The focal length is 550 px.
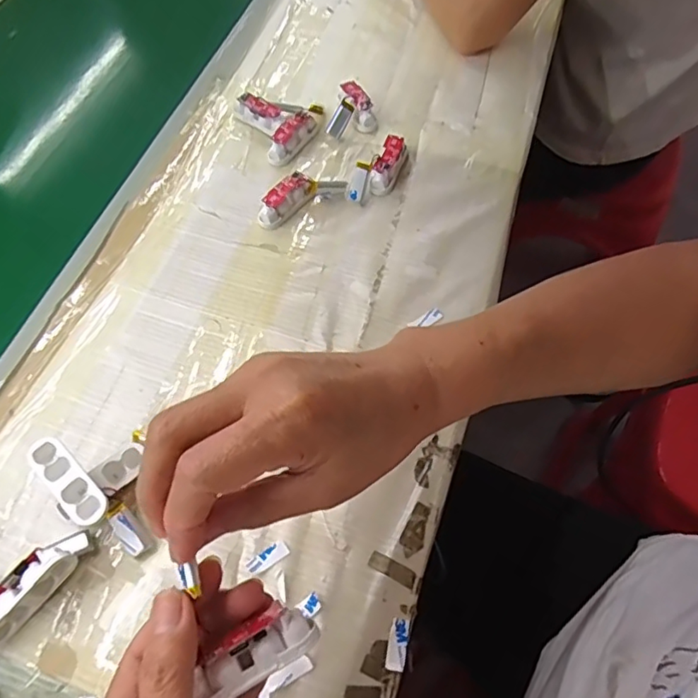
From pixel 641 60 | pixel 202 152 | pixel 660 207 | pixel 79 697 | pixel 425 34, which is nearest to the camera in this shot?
pixel 79 697

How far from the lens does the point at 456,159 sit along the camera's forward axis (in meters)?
0.503

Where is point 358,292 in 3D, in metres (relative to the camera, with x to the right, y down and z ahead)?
(0.007, -0.044, 0.435)

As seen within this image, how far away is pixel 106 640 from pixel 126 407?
148mm

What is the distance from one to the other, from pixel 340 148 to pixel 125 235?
0.211m

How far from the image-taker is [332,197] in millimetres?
486

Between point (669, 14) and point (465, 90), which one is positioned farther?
point (669, 14)

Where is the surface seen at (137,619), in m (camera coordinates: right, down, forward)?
(-0.126, 0.161, 0.330)

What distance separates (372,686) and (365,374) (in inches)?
7.33

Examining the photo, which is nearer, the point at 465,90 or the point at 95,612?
the point at 95,612

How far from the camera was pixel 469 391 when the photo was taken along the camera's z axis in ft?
0.907

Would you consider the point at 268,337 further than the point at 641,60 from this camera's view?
No

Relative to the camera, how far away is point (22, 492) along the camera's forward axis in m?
0.368

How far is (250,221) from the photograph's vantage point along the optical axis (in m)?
0.478

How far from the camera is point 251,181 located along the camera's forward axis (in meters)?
0.500

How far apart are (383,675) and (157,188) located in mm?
425

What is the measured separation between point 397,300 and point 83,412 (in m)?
0.244

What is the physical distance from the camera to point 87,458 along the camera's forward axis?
37.6cm

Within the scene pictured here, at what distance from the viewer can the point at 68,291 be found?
451 millimetres

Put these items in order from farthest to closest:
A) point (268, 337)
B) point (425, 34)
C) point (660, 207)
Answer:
point (660, 207), point (425, 34), point (268, 337)

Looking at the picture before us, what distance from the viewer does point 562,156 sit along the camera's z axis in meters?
0.784

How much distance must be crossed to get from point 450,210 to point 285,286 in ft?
0.508

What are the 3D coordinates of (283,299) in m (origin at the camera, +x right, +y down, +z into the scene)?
(-0.052, -0.039, 0.437)
